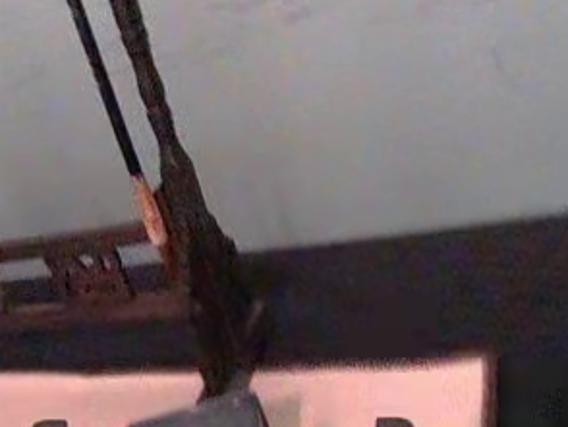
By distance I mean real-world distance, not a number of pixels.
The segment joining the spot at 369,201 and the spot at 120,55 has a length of 8.2 in.
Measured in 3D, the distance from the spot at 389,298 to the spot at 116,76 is 9.9 in.
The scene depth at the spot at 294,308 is 19.5 in.
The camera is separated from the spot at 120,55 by 21.3 in.
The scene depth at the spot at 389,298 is 18.8 in.
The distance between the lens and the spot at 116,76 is 21.7 in.
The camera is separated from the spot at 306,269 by 21.2 in.
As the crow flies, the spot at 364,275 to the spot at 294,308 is 2.0 in.
